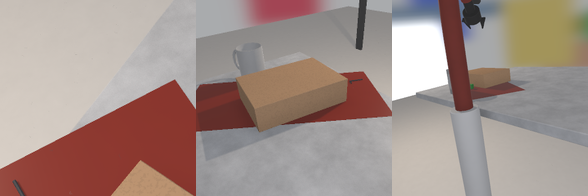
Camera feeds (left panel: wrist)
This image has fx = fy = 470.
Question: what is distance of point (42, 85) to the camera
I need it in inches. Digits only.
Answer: 66.2

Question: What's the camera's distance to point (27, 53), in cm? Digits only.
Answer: 177.8

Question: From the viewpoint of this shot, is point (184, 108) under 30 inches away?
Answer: Yep

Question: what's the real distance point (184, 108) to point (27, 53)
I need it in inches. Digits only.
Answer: 54.1

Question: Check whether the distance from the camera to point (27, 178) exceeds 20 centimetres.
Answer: Yep

